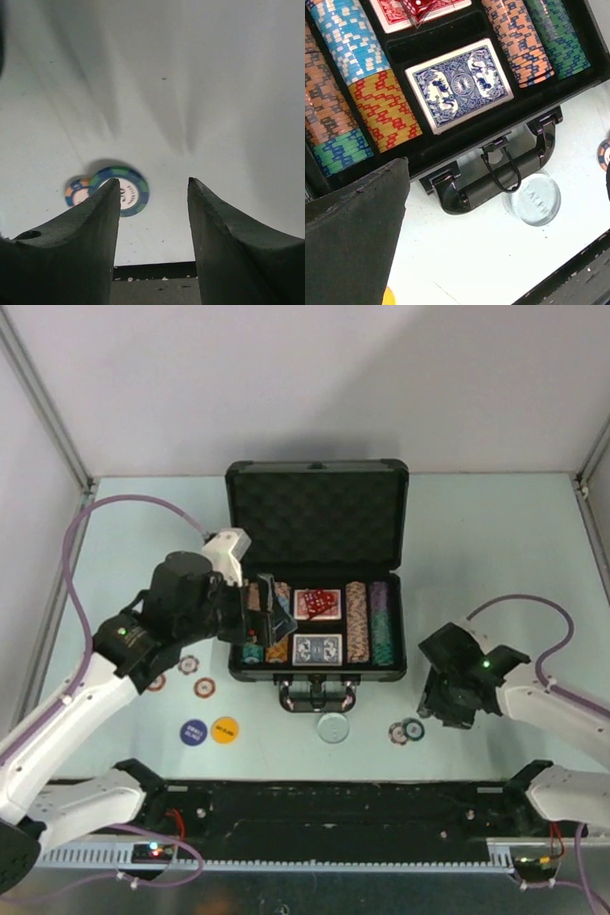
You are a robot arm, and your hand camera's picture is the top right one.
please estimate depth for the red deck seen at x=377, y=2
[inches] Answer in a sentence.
The red deck seen at x=377, y=2 is at a depth of 12.3 in.
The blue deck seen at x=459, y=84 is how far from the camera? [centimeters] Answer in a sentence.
In this image, the depth of the blue deck seen at x=459, y=84 is roughly 33.6 cm.
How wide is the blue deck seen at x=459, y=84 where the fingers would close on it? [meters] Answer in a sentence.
The physical width of the blue deck seen at x=459, y=84 comes out to 0.087 m.
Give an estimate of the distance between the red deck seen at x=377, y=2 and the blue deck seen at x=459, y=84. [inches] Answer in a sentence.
The real-world distance between the red deck seen at x=377, y=2 and the blue deck seen at x=459, y=84 is approximately 4.0 in.
